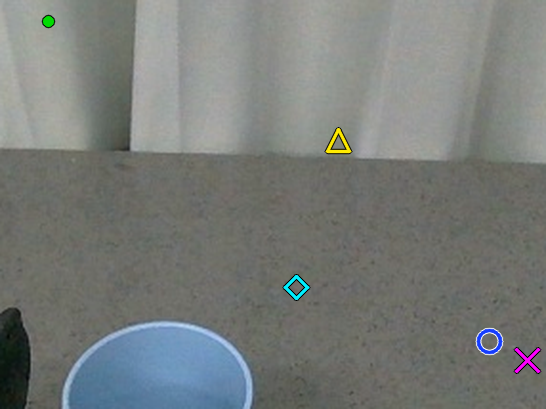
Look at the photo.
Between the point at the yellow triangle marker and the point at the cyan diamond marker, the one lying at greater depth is the point at the yellow triangle marker.
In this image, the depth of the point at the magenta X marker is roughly 19.3 inches.
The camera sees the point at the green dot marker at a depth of 24.8 inches.
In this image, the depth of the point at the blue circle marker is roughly 19.8 inches.
